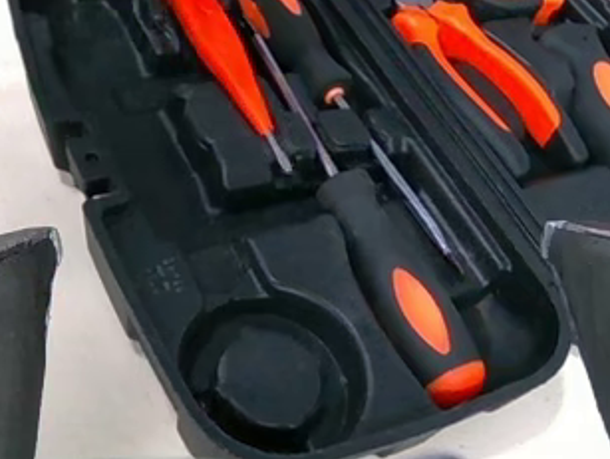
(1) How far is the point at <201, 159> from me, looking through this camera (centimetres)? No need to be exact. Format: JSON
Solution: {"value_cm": 28}
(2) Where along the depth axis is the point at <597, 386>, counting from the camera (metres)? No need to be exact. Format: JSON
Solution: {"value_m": 0.09}
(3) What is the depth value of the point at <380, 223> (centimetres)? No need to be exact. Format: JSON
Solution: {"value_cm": 27}
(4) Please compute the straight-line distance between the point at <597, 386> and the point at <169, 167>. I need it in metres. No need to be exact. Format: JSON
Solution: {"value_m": 0.21}
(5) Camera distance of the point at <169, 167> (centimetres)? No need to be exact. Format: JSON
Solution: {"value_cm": 28}
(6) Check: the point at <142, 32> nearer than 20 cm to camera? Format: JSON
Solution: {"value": false}
